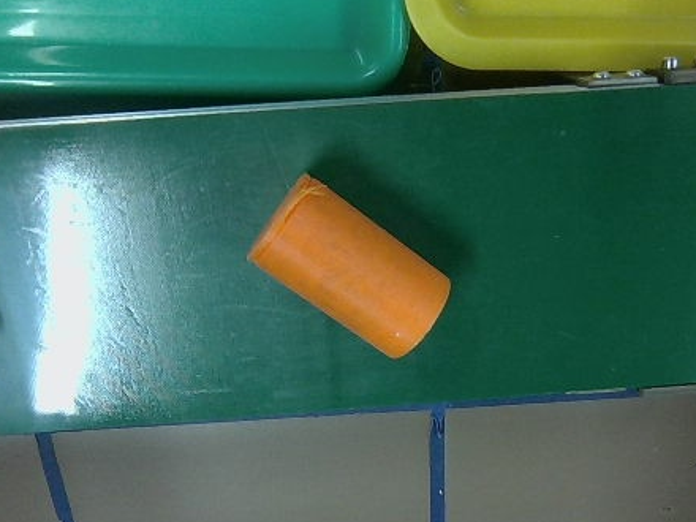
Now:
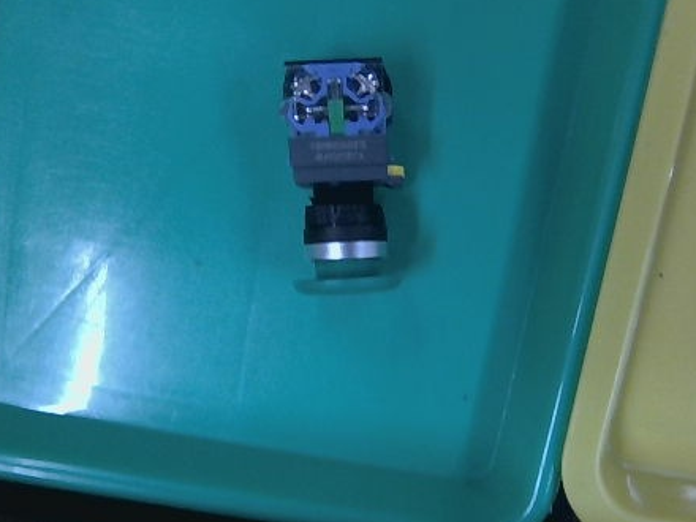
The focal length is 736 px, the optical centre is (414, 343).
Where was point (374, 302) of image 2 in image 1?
out of view
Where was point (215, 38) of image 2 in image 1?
out of view
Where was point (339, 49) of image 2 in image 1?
out of view
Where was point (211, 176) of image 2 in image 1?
out of view
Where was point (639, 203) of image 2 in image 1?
out of view
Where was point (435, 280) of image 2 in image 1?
out of view
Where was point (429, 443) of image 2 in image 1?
[310, 20]
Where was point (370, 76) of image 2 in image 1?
out of view
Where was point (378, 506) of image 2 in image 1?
[274, 69]
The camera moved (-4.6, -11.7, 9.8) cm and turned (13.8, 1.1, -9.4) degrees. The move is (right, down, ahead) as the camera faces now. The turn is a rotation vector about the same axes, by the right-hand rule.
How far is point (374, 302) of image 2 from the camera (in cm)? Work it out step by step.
In image 1: out of view, so can't triangulate
Depth ~ 28.6 cm
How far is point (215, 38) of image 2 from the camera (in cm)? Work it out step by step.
In image 1: out of view, so can't triangulate
Depth ~ 26.5 cm
